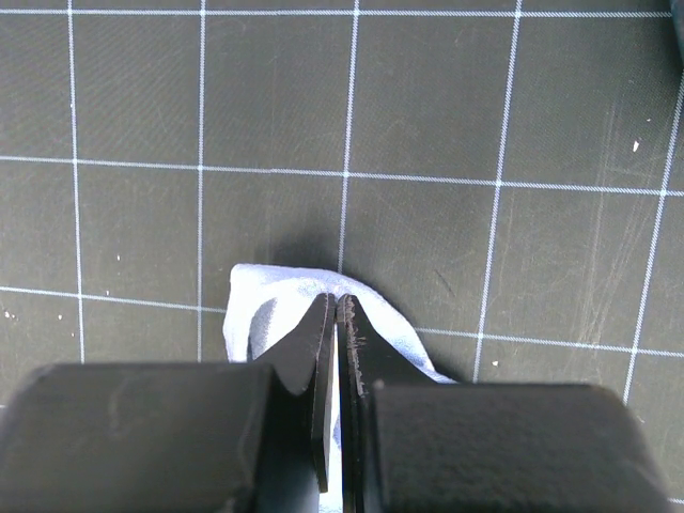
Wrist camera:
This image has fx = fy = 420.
please estimate depth for the spot at pixel column 479, row 348
Spell it out.
three hundred one millimetres
What is the direct line distance between the spot at pixel column 621, row 210 and the spot at pixel column 464, row 305? Spell it out.
one hundred twenty millimetres
Depth comparison between the spot at pixel column 635, row 446 and the spot at pixel column 442, row 330: which is farther?
the spot at pixel column 442, row 330
Work out how far the spot at pixel column 464, row 305 is from the camera's viewpoint. Spell it out.
two hundred ninety-eight millimetres
Using depth, how far is the spot at pixel column 635, row 446 from the spot at pixel column 36, row 19? Spell it out.
four hundred twenty-two millimetres
Is the spot at pixel column 451, row 430 nearer to the camera than the spot at pixel column 621, row 210, or the other way round?
the spot at pixel column 451, row 430
